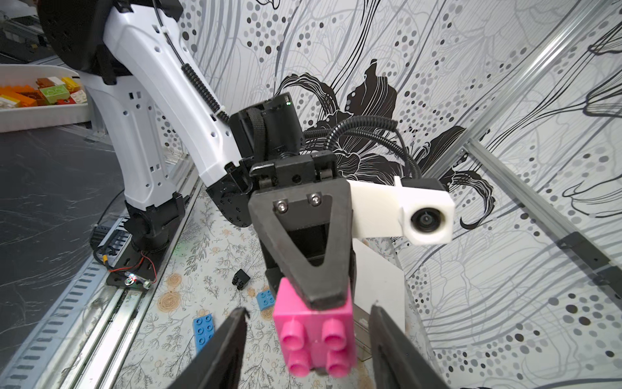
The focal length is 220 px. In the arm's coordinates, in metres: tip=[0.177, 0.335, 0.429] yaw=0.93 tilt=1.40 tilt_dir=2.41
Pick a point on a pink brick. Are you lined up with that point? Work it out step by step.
Pink brick: pixel (316, 336)
Where the gripper would land, going straight down: (309, 318)
Gap right in the image ≈ 0.001 m
Gap up in the image ≈ -0.008 m
Image right, in the arm's axes = (cos(yaw), sin(yaw)) = (cos(0.93), sin(0.93)) = (0.598, 0.802)
Image up, in the arm's axes = (-sin(yaw), cos(yaw)) = (-0.802, 0.598)
Move = gap right × image right + gap up × image up = 0.001 × (0.598, 0.802) + (-0.008) × (-0.802, 0.598) = (0.007, -0.004) m
Target = tip + move = (0.177, 0.335) + (0.007, -0.004) = (0.184, 0.331) m
Length of the move = √(0.007² + (-0.004)²) = 0.008 m
Lined up (within 0.02 m)? 0.008 < 0.02, so yes
